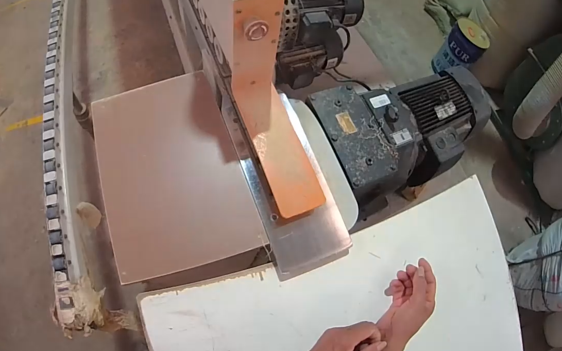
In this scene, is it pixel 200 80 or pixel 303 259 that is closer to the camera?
pixel 303 259

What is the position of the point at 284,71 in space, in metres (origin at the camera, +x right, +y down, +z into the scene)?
(0.014, -0.246, 0.733)

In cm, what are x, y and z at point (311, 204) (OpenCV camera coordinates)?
(5.3, 5.0, 53.8)

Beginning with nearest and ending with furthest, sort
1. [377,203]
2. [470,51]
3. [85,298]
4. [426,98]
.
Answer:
[85,298] → [426,98] → [377,203] → [470,51]

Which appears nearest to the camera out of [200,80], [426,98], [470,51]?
[200,80]

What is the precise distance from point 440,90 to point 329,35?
0.34 meters

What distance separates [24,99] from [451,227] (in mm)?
2530

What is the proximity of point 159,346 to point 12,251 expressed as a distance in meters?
1.29

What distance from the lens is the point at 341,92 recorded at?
0.70 meters

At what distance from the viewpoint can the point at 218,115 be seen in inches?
23.75

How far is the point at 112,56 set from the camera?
175.2cm

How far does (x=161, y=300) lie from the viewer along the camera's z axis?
0.48 m

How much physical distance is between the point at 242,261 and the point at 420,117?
54.7 cm

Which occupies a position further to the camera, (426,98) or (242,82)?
(426,98)

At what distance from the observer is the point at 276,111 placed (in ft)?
1.90

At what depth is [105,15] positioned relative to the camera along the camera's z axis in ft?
6.30

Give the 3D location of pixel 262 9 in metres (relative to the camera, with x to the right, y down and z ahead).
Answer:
(-0.020, -0.239, 0.420)

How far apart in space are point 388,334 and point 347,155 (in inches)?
13.96

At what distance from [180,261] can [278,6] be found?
441 millimetres

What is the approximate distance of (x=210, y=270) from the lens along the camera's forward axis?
514mm

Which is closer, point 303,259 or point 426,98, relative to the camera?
point 303,259

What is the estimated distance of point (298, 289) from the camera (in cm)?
53.0

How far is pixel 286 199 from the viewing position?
20.67 inches
